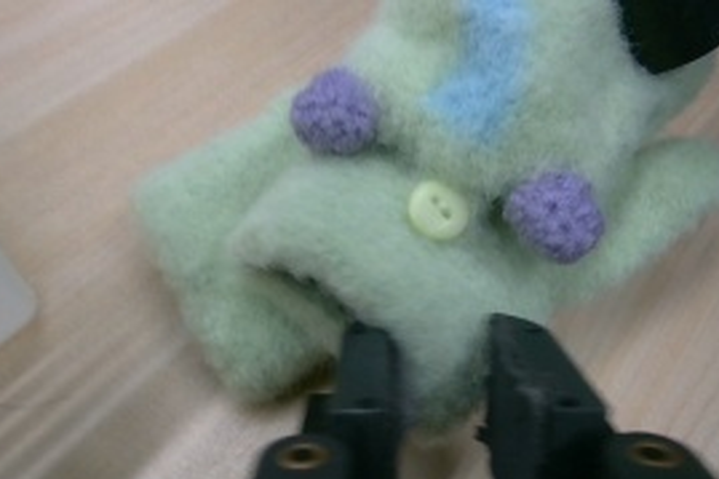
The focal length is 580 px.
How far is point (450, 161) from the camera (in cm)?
10.4
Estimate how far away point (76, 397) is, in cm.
12.0
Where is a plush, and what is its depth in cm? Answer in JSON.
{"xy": [455, 183], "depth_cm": 10.6}
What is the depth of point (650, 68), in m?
0.10
